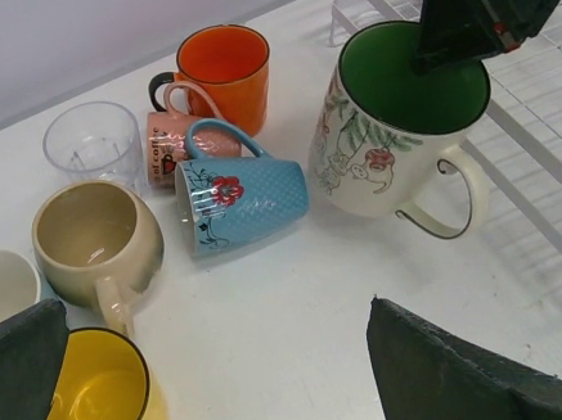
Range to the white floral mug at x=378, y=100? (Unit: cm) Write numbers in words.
thirty-nine centimetres
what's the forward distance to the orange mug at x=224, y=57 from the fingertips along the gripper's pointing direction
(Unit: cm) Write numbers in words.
forty centimetres
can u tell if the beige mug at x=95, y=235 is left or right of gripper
left
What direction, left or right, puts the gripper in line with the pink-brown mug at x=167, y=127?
left
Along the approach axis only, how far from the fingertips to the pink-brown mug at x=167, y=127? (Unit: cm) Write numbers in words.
twenty-nine centimetres
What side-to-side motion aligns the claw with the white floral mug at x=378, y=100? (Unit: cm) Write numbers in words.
twelve centimetres right
